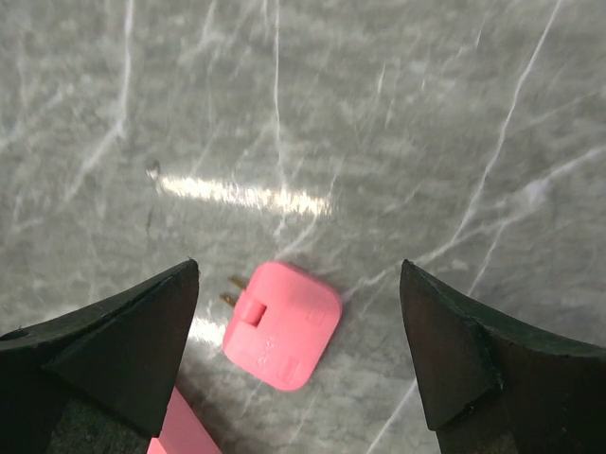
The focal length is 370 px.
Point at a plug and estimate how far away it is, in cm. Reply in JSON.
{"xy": [282, 324], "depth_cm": 21.2}
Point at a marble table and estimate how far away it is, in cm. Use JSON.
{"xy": [398, 123], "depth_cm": 21.9}
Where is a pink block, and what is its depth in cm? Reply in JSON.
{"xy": [185, 430], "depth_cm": 20.9}
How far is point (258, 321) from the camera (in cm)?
21.6
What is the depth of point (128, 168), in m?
0.254
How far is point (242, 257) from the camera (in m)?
0.236
